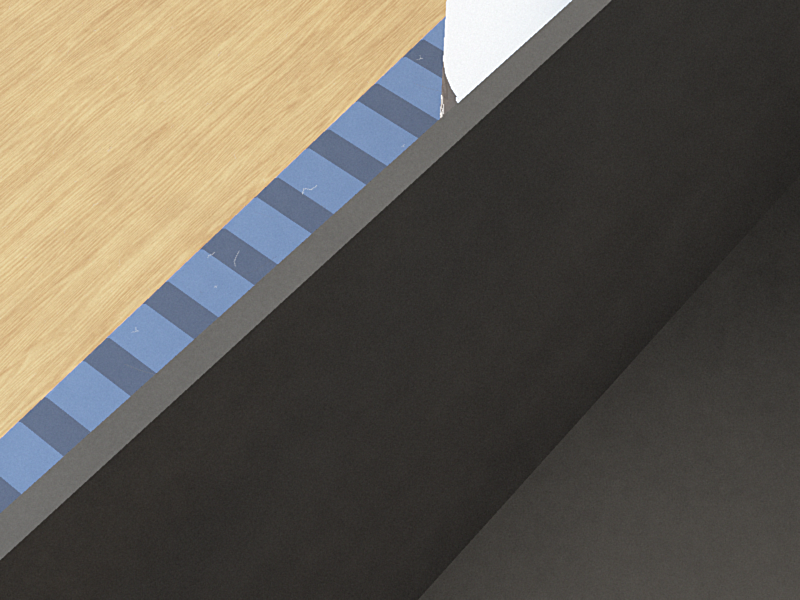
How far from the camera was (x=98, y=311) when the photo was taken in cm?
135.2

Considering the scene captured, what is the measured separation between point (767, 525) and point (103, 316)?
1.023 meters

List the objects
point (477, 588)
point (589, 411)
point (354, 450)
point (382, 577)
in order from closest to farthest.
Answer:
point (354, 450)
point (382, 577)
point (477, 588)
point (589, 411)

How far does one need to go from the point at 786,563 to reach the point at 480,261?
0.199 meters

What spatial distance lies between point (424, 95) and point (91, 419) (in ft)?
0.588

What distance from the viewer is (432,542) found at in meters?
0.373

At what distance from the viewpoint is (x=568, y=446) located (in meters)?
0.429

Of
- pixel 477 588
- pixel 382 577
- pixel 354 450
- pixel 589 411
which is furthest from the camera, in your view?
pixel 589 411

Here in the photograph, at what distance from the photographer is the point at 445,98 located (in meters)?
0.375

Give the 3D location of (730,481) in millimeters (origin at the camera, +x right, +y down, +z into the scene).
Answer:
(105, 58, 424)

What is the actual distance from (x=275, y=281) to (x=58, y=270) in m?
1.221

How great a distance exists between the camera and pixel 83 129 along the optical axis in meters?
1.477

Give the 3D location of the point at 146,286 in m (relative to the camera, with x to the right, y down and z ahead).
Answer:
(-0.261, -0.014, 1.369)

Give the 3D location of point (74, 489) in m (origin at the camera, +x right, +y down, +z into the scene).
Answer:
(-0.045, 0.026, 0.186)

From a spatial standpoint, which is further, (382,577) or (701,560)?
(701,560)

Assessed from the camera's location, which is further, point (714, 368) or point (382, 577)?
point (714, 368)

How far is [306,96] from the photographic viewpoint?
150.6 centimetres

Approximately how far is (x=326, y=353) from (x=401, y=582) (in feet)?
0.525

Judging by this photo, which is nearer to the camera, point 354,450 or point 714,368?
point 354,450

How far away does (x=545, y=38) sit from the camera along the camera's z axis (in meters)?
0.231

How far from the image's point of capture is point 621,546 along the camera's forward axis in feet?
1.350

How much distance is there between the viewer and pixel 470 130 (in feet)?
0.723

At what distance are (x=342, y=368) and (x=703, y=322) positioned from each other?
0.802ft
